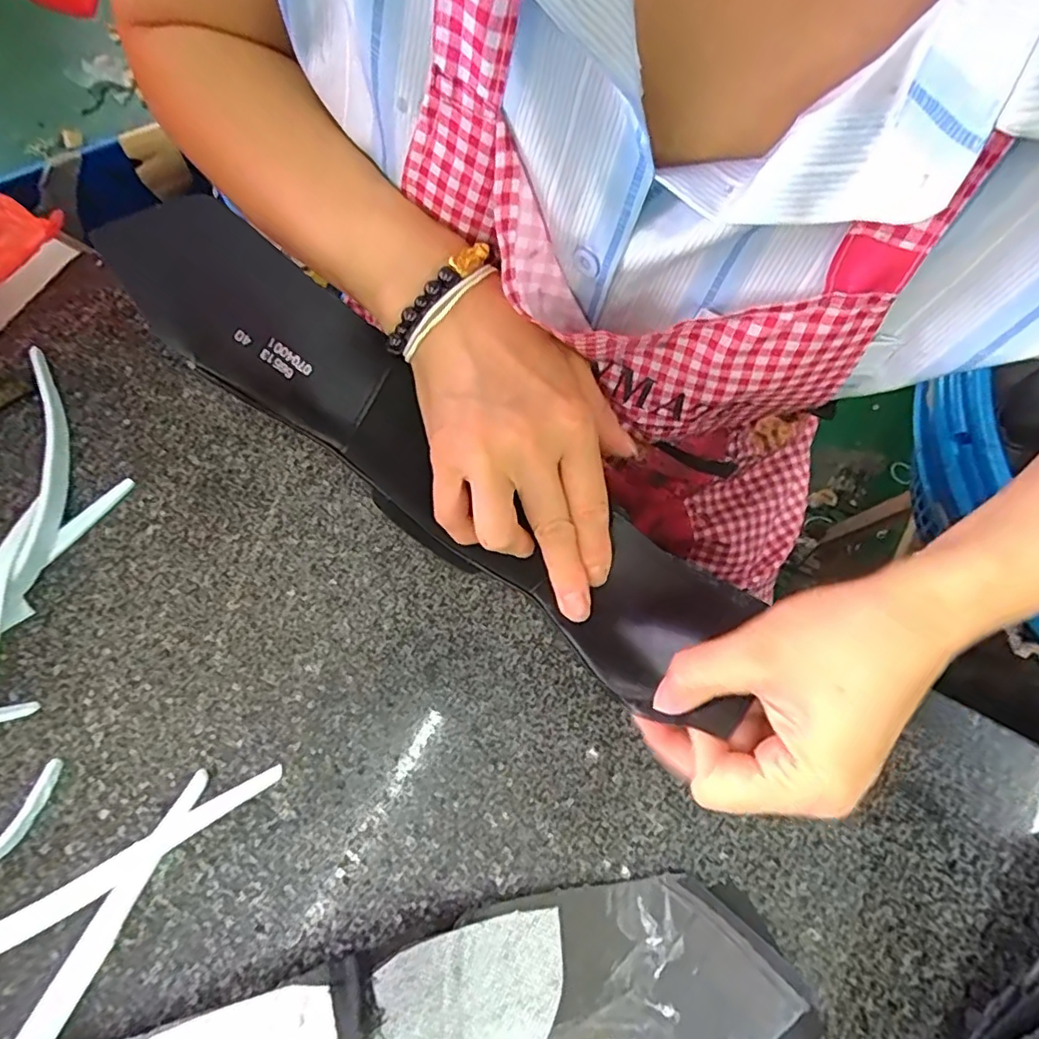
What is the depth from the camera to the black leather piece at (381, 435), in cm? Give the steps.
Edges: (99, 229), (750, 707)
Physical span across the view ≈ 35.8 cm
Apparent span = sqrt((750 - 99)^2 + (707 - 229)^2) = 808 px
Focal length ≈ 600 px
Depth = focal length * physical span / apparent span = 600 * 35.8 / 808 = 26.6 cm
